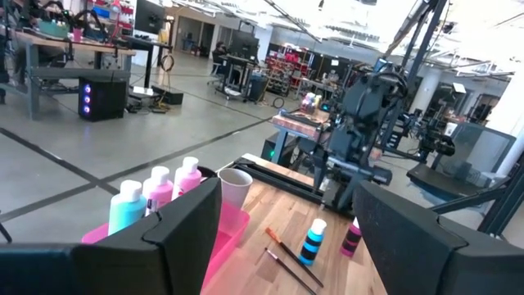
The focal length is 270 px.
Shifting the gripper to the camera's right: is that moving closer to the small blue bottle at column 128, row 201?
No

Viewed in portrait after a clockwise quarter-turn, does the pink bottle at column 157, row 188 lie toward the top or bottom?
Top

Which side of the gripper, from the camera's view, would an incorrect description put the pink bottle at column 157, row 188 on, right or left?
Right

